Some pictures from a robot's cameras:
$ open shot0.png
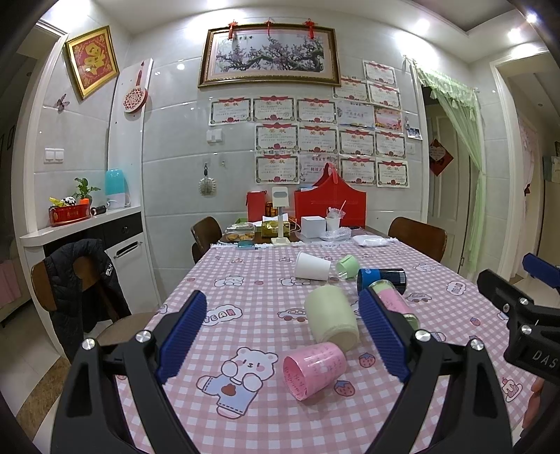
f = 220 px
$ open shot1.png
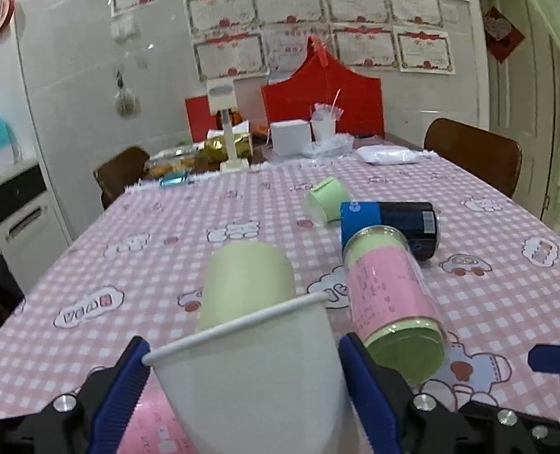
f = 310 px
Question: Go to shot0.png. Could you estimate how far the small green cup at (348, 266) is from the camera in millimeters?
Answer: 539mm.

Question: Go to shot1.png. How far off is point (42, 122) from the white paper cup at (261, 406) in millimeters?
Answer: 1591mm.

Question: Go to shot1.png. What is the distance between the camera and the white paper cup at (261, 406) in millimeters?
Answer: 76mm.

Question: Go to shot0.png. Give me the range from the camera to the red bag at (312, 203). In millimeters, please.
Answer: 1187mm.

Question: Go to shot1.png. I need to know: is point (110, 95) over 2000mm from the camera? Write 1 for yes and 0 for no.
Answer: 0

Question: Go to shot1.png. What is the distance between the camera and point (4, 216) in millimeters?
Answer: 907mm.

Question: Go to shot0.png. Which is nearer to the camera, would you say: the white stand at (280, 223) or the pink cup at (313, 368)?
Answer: The pink cup.

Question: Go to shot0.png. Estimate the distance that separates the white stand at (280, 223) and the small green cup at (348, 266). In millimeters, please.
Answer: 416mm.

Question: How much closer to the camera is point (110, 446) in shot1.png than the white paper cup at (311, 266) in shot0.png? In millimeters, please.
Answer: 486mm.

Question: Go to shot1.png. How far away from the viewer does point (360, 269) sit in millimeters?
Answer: 247mm.

